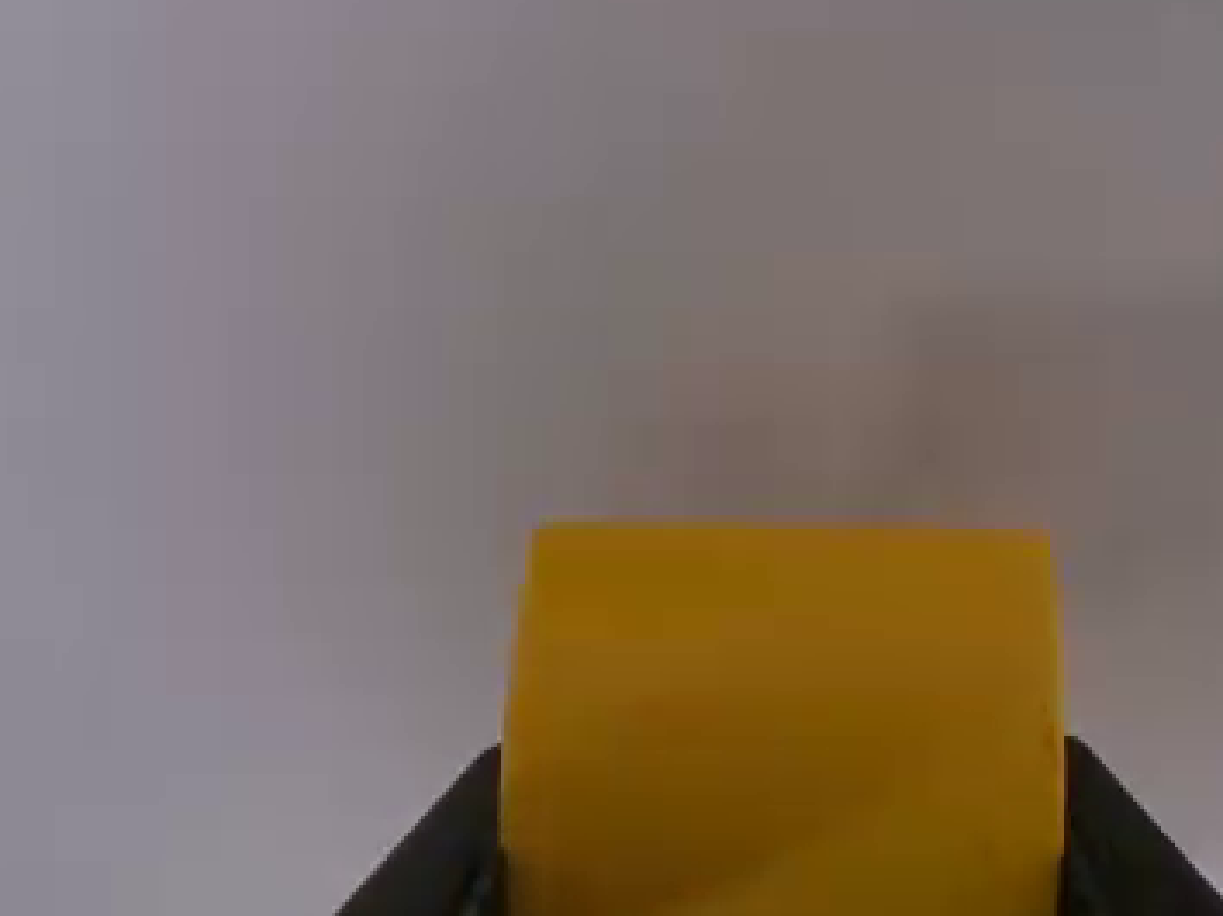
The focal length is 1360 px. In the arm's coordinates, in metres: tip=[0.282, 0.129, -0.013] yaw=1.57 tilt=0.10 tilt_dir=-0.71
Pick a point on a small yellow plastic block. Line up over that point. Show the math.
Small yellow plastic block: pixel (785, 686)
Where the gripper would land: (788, 820)
Error right in the picture ≈ 0.001 m
Error up in the picture ≈ 0.022 m
Picture right, in the arm's axes = (cos(yaw), sin(yaw)) = (cos(1.57), sin(1.57)) = (0.001, 1.000)
Picture up, in the arm's axes = (-sin(yaw), cos(yaw)) = (-1.000, 0.001)
Move = error right * picture right + error up * picture up = 0.001 * (0.001, 1.000) + 0.022 * (-1.000, 0.001) = (-0.022, 0.001) m
New position = tip + move = (0.282, 0.129) + (-0.022, 0.001) = (0.260, 0.130) m
Length of the move = sqrt((-0.022)^2 + 0.001^2) = 0.022 m
Lined up already (within 0.02 m)? 0.022 >= 0.02, so no
